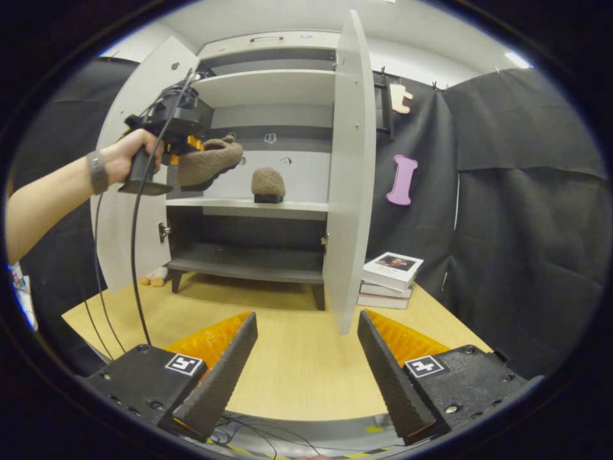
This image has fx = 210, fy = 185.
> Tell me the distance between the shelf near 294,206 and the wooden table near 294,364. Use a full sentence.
The distance from the shelf near 294,206 to the wooden table near 294,364 is 39.4 cm.
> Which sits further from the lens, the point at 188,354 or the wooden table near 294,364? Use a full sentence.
From the camera's viewpoint, the farther of the wooden table near 294,364 and the point at 188,354 is the wooden table near 294,364.
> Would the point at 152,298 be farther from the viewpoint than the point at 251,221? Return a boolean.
False
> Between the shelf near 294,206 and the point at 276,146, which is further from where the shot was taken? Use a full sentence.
Comparing the shelf near 294,206 and the point at 276,146, the more distant object is the point at 276,146.
